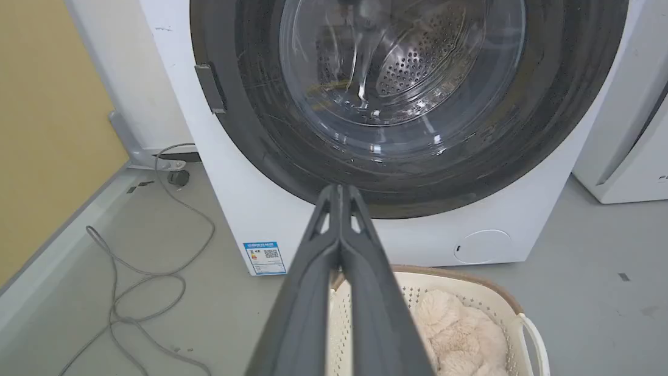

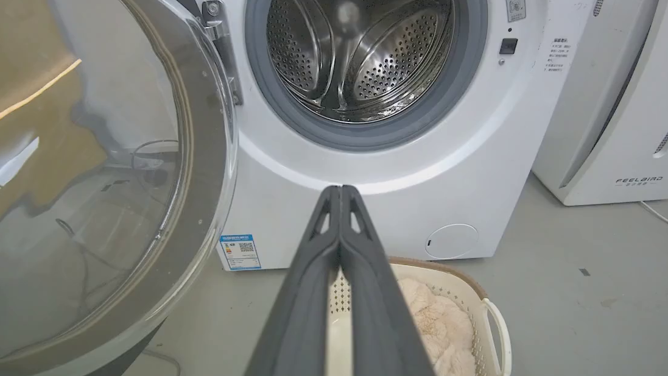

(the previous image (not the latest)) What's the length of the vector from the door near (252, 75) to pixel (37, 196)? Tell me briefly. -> Straight line: 30.4 inches.
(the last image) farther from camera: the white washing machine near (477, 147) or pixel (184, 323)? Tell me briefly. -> Pixel (184, 323) sits farther back.
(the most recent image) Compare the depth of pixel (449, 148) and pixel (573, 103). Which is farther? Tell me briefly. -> Pixel (573, 103) is the farther one.
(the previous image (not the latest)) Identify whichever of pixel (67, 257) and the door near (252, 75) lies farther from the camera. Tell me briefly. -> I think pixel (67, 257).
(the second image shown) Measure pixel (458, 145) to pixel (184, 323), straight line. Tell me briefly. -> 25.1 inches
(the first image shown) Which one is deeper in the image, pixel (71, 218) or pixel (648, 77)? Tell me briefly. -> Pixel (71, 218) lies farther out.
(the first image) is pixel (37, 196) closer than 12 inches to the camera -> No
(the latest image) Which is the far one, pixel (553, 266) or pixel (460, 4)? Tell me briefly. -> Pixel (553, 266) is further.
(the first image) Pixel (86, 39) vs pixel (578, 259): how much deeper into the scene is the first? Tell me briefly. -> Around 7.4 inches, I think.
